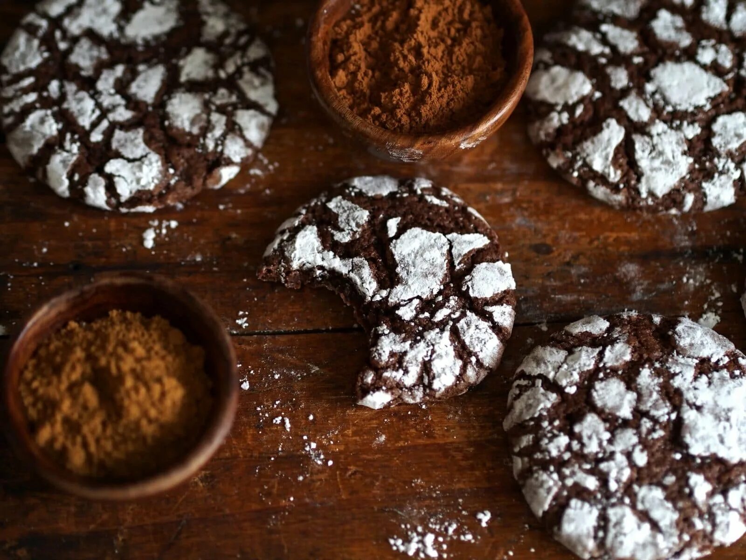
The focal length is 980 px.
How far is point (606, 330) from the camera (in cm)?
27.3
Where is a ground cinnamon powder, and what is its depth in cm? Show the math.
Pixel: (117, 395)
Opposite edges: (23, 403), (210, 387)
Size in pixels = √((210 - 23)² + (403 - 387)²) = 188 px
Actual size ≈ 4.7 cm
Distance = focal length × actual size / size in pixels = 980 × 4.7 / 188 = 24.5 cm
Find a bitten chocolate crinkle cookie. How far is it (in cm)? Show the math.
Pixel: (404, 283)
Opposite edges: (317, 199), (492, 369)
Size in pixels = √((492 - 317)² + (369 - 199)²) = 244 px
Actual size ≈ 6.9 cm
Distance = focal length × actual size / size in pixels = 980 × 6.9 / 244 = 27.7 cm
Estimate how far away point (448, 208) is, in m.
0.285
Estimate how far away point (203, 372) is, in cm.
25.7
